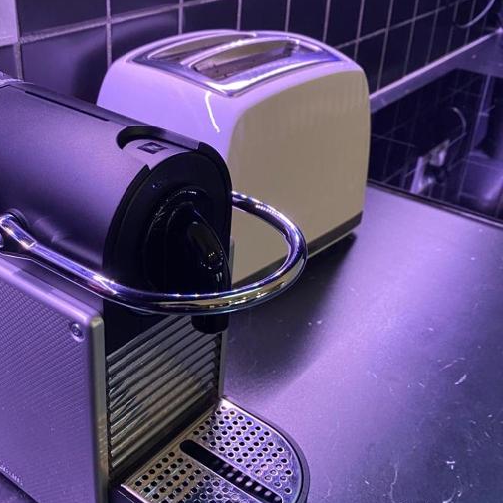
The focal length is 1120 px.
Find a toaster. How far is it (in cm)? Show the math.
Pixel: (261, 125)
Edge pixels: (145, 46), (363, 201)
Span in pixels = sqrt((363 - 145)^2 + (201 - 46)^2) = 267 px
True span ≈ 21.3 cm
Depth = focal length * true span / span in pixels = 1120 * 21.3 / 267 = 89.3 cm
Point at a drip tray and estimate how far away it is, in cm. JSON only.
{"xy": [214, 486], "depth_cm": 70.6}
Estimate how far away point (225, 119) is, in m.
0.826
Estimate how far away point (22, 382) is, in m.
0.678
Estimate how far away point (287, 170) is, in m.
0.893
